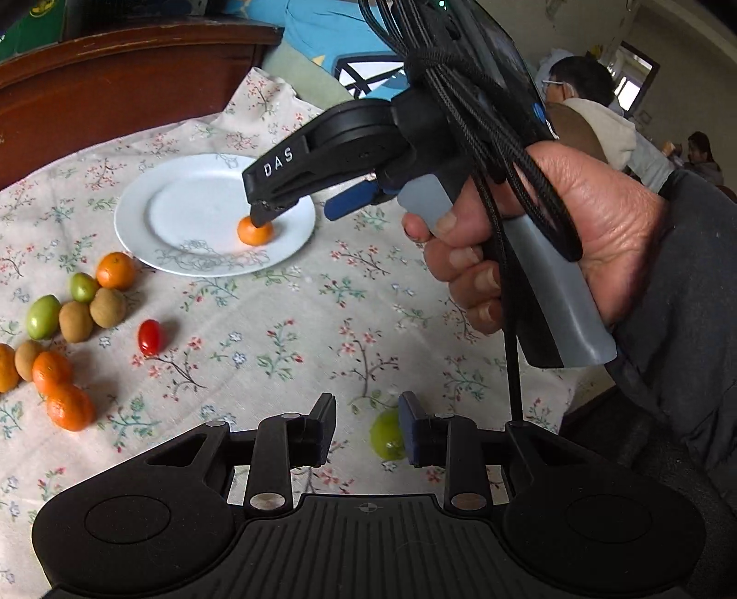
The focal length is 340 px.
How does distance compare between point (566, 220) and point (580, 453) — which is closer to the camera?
point (580, 453)

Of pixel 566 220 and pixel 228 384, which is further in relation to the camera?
pixel 228 384

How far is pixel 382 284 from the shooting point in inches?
12.67

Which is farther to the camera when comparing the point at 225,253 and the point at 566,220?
the point at 225,253

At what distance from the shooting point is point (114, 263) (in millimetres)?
207

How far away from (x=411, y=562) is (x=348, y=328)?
233 mm

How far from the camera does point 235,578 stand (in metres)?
0.04

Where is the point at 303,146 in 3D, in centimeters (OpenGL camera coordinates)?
(-2.9, 7.5, -13.4)

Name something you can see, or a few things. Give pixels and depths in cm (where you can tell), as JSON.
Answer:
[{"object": "green fruit", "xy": [388, 436], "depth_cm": 21.0}, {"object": "mandarin", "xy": [254, 231]}, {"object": "plate", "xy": [184, 208], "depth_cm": 29.5}, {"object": "cherry tomato", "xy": [151, 337], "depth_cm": 19.7}]

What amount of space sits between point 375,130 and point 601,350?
5.13 inches

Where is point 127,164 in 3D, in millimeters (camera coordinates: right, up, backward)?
(-282, 180, -298)

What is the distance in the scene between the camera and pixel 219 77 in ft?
1.19

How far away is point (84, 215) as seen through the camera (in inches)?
9.69

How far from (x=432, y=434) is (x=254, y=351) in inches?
6.53

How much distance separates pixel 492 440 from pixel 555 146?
0.357 ft

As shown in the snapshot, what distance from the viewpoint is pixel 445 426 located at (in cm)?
10.5

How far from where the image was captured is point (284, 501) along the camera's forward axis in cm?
6.1

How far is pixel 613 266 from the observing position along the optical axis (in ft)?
0.38
